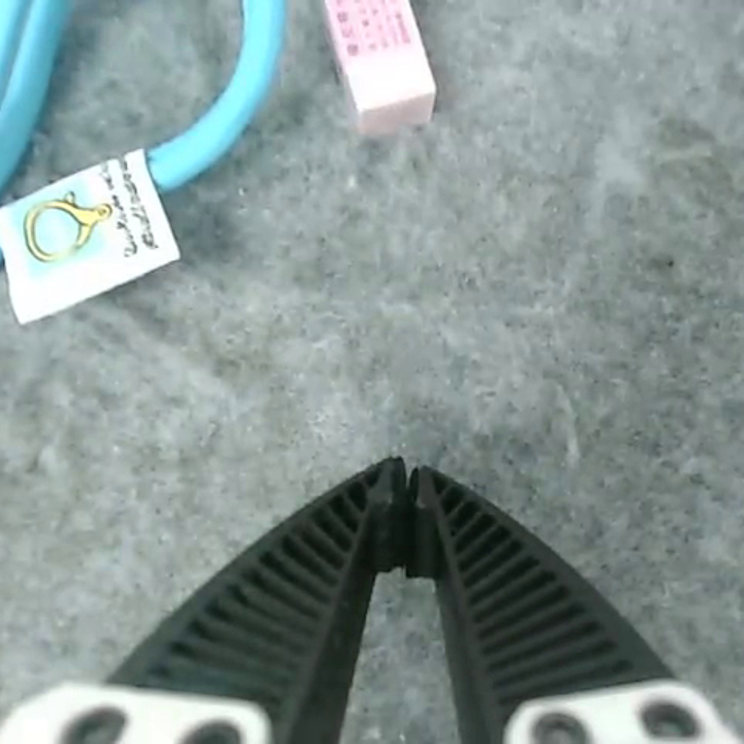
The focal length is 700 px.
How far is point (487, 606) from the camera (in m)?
0.09
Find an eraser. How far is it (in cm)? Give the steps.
Location: (378, 61)
Opposite edges: (340, 71), (423, 47)
Apparent size = √((423 − 340)² + (71 − 47)²) = 86 px
Physical size ≈ 1.6 cm
Distance from the camera = focal length × physical size / apparent size = 700 × 1.6 / 86 = 13.0 cm
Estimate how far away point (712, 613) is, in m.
0.14
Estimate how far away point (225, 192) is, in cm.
13.9
